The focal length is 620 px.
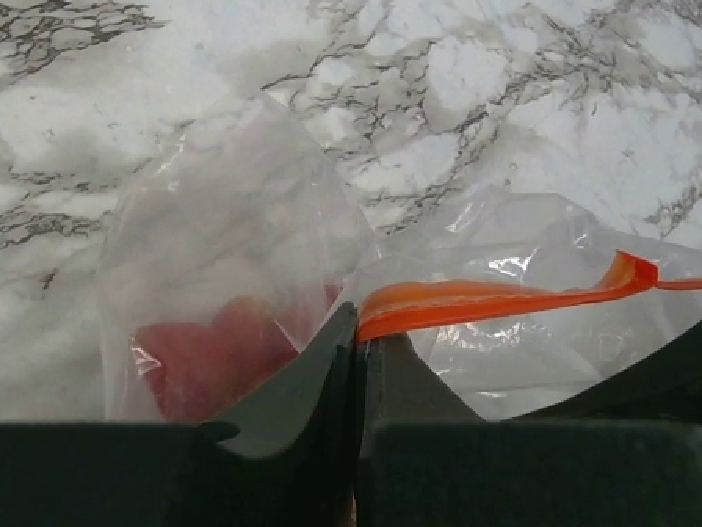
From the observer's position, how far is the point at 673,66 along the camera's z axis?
477 mm

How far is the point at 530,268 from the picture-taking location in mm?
333

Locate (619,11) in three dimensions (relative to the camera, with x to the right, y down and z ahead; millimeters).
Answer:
(204, -191, 444)

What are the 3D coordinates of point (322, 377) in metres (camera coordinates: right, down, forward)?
(-0.004, 0.017, 0.096)

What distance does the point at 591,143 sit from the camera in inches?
15.89

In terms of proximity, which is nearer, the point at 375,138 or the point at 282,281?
the point at 282,281

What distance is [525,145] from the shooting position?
14.47 inches

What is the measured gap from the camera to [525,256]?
33.6cm

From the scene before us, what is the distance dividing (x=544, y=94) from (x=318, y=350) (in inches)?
12.87

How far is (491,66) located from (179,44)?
18.8 cm

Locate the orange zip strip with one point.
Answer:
(513,290)

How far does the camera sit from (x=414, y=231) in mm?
312

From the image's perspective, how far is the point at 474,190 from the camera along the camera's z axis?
1.115ft

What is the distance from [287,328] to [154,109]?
105 millimetres

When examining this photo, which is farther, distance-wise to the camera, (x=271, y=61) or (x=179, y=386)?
(x=271, y=61)

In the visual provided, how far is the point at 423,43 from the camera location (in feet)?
1.092

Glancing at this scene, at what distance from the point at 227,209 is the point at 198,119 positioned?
0.129 feet

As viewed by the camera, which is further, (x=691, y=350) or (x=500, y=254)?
(x=500, y=254)
